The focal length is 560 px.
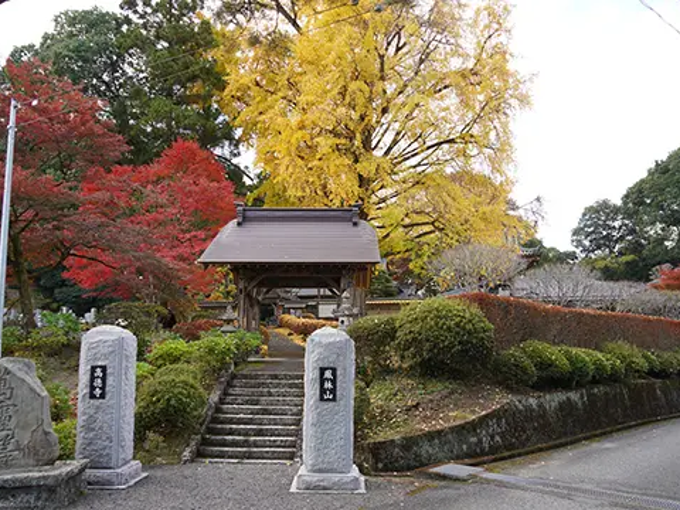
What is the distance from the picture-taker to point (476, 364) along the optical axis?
9952 mm

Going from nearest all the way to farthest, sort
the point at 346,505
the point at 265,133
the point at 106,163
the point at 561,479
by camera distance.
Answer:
the point at 346,505 < the point at 561,479 < the point at 106,163 < the point at 265,133

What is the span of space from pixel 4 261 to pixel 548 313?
1171 centimetres

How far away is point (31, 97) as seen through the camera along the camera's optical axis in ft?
45.1

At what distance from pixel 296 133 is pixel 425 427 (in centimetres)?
1011

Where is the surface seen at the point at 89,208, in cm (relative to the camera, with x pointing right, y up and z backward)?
(-633, 117, -1395)

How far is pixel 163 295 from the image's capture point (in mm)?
14326

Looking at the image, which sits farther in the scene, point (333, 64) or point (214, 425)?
point (333, 64)

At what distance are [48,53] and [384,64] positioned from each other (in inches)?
730

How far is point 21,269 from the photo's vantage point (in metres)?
13.6

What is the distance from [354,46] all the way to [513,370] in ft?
35.0

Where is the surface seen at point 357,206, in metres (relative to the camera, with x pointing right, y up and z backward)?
(0.45, 1.25, -14.24)

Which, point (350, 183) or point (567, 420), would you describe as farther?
point (350, 183)

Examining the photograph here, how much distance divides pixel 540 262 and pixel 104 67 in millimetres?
31977

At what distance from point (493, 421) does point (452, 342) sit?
1431 millimetres

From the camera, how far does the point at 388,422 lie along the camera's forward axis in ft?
28.8

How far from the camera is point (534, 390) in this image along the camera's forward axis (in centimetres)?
1047

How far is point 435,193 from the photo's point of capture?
16.9 meters

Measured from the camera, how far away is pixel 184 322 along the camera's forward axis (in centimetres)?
1539

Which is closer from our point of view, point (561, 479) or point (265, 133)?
point (561, 479)

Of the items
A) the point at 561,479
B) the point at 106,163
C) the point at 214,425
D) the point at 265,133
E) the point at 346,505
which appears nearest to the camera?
the point at 346,505

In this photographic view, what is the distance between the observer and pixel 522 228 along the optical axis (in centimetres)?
1783

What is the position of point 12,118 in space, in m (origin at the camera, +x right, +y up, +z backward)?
(-7.45, 3.10, -12.48)
